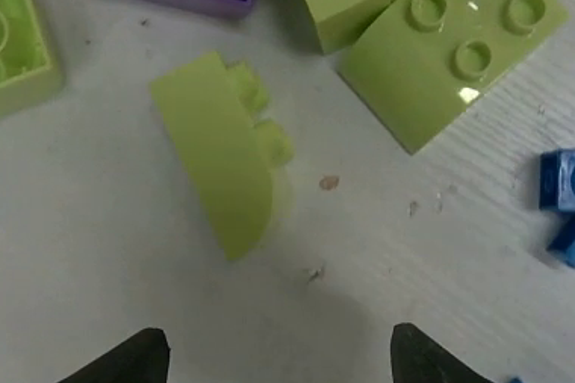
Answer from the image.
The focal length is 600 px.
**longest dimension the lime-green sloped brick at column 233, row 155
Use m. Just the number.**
0.044

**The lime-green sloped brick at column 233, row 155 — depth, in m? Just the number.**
0.145

